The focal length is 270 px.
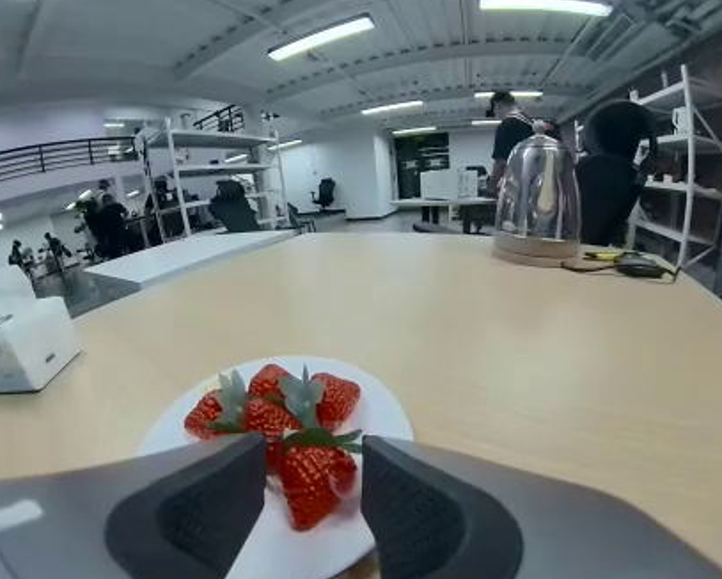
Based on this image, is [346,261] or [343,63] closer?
[346,261]

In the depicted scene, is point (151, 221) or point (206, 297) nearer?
point (206, 297)

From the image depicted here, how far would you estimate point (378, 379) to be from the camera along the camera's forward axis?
0.193 m

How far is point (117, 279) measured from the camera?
56.7 cm

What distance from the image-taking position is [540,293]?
12.49 inches

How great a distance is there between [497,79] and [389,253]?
18.471 feet

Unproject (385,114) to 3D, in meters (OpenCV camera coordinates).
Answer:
(0.607, -3.635, 5.150)

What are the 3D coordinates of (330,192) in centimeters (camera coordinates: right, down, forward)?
(-58.3, -198.9, 533.7)

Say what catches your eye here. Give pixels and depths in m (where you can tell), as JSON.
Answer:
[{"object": "plate", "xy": [385, 411], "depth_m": 0.143}, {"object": "white box", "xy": [15, 343]}]

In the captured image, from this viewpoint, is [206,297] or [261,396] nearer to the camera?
[261,396]

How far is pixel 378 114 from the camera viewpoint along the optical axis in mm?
5098

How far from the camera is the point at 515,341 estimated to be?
0.227 m

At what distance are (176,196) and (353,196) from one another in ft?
11.542

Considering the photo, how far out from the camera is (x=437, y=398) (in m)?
0.171

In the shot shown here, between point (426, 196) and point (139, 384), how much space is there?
2.614m

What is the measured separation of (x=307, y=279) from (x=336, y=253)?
0.169 metres

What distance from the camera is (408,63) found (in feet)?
10.724

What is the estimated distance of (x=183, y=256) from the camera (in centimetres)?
72.3
